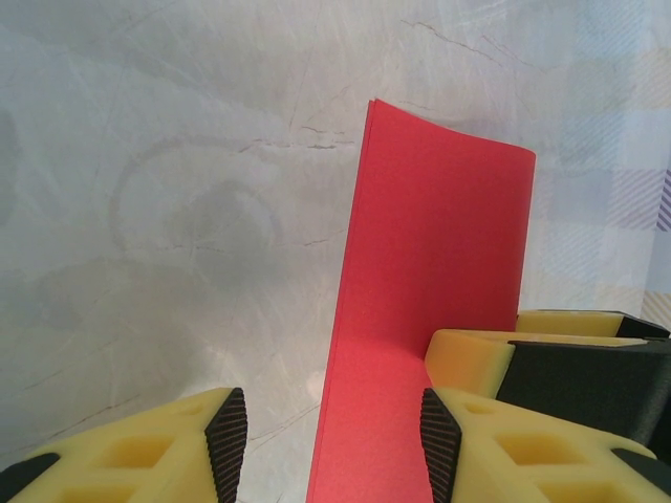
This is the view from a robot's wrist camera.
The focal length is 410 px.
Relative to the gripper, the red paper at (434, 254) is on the right.
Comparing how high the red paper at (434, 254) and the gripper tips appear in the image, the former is higher.
